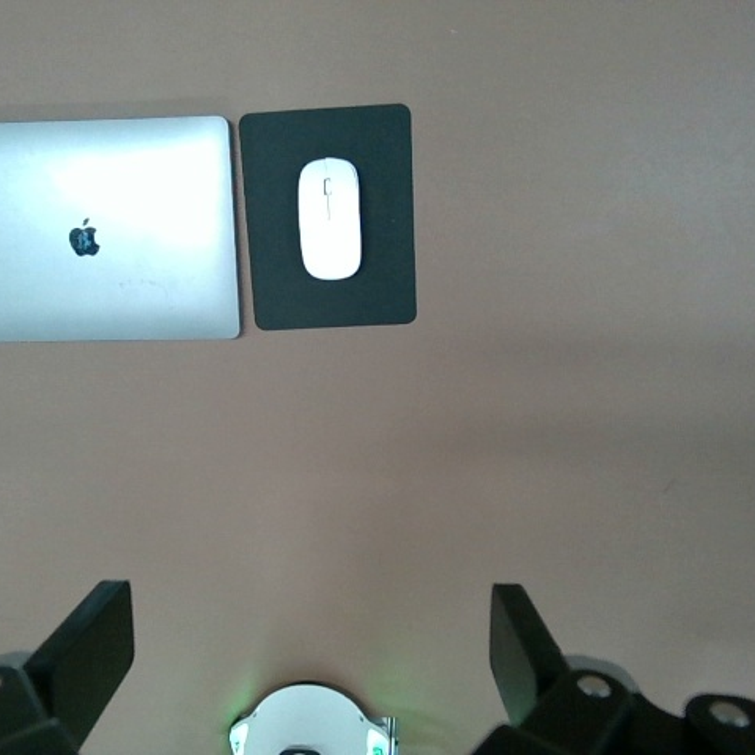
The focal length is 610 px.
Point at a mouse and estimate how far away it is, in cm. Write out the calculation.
Location: (329, 180)
Edges: (330, 158), (330, 279)
Apparent size = 279 - 158 = 121 px
Real size ~ 11.2 cm
Depth = focal length * real size / apparent size = 610 * 11.2 / 121 = 56.5 cm
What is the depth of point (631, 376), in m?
0.618
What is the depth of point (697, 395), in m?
0.621
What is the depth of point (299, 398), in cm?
63.2
